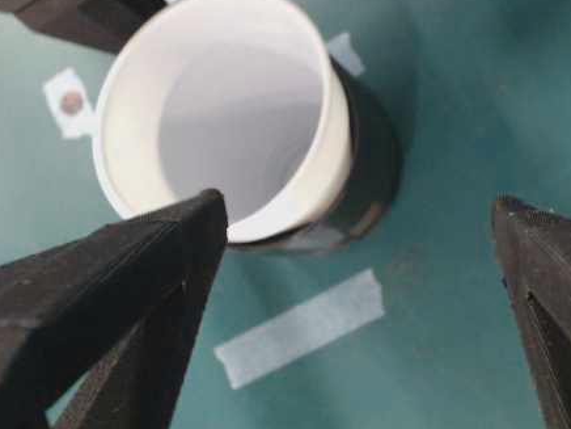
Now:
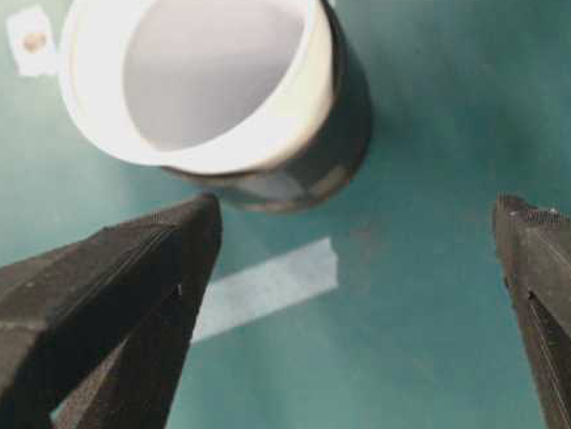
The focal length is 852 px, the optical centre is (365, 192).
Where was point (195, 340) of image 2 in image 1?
[259, 374]
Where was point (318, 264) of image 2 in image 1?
[363, 294]
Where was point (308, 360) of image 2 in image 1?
[364, 384]
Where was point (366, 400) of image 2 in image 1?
[422, 417]
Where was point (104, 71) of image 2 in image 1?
[141, 159]
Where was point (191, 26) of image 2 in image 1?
[215, 97]
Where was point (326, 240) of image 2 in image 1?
[368, 271]
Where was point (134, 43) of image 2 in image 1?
[164, 124]
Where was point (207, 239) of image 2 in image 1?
on the gripper
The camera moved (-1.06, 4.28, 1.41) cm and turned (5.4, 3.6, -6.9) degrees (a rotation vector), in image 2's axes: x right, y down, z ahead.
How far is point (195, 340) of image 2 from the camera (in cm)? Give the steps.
Match in image 1: (259, 374)
Lens distortion: small
Corrected for the turn = (259, 374) rotated by (-5.4, -3.6, 6.9) degrees = (174, 444)
Shift in y = 444 - 340 = 104 px
Pixels from centre = 444 - 192 = 252 px
Depth = (focal length × move down - pixels from centre × move ahead) / shift = (852 × 4.28 - 252 × 1.41) / 104 = (3646.56 - 355.32) / 104 = 3291.24 / 104 = 31.6 cm
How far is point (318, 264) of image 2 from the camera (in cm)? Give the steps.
Match in image 1: (363, 294)
Lens distortion: small
Corrected for the turn = (363, 294) rotated by (-5.4, -3.6, 6.9) degrees = (292, 373)
Shift in y = 373 - 264 = 109 px
Pixels from centre = 373 - 192 = 181 px
Depth = (focal length × move down - pixels from centre × move ahead) / shift = (852 × 4.28 - 181 × 1.41) / 109 = (3646.56 - 255.21) / 109 = 3391.35 / 109 = 31.1 cm
